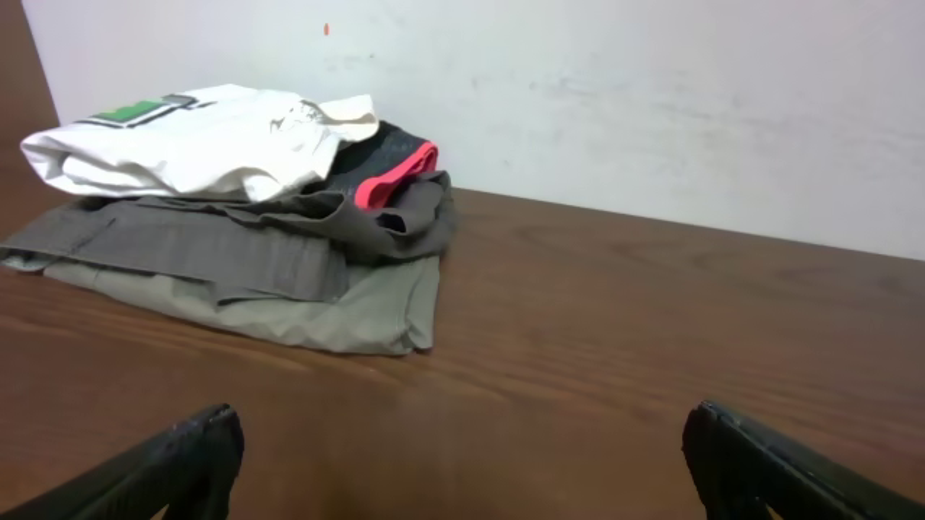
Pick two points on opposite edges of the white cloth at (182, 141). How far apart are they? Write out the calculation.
Real size ≈ 22.1 cm
Edges: (28, 138), (338, 145)
Size in the image = √((338 - 28)² + (145 - 138)²) = 310 px
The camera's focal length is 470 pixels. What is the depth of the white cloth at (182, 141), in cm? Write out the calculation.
Depth = focal length · real size / size in the image = 470 · 22.1 / 310 = 33.5 cm
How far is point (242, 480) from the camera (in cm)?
24.8
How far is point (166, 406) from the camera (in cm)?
27.9
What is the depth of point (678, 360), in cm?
38.2
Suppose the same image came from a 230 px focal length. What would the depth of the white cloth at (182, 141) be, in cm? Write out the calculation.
Depth = focal length · real size / size in the image = 230 · 22.1 / 310 = 16.4 cm
